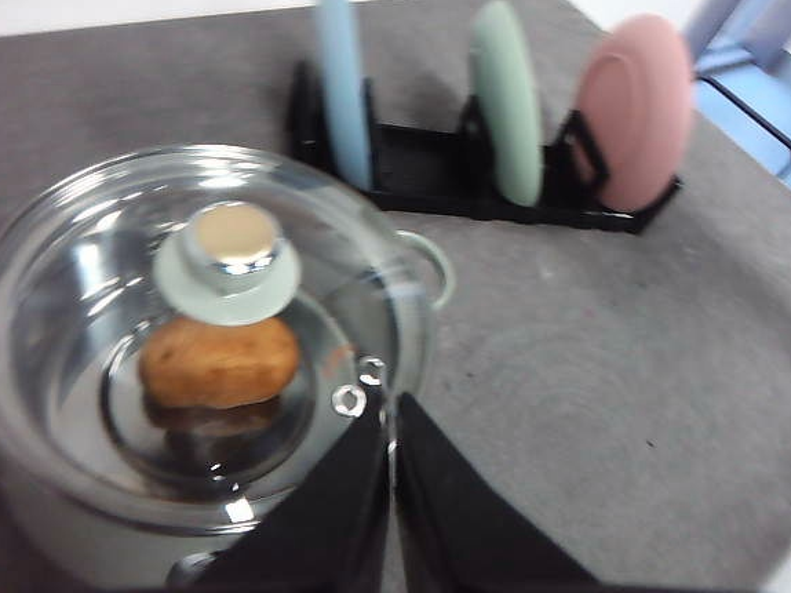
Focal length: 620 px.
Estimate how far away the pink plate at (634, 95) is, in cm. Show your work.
Real span: about 19.0 cm
Opposite edges: (634, 18), (634, 210)
Apparent span = 210 - 18 = 192 px
Distance from the camera = focal length * real span / apparent span = 620 * 19.0 / 192 = 61.4 cm
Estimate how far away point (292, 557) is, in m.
0.072
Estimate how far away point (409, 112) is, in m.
0.761
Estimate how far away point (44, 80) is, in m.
0.619
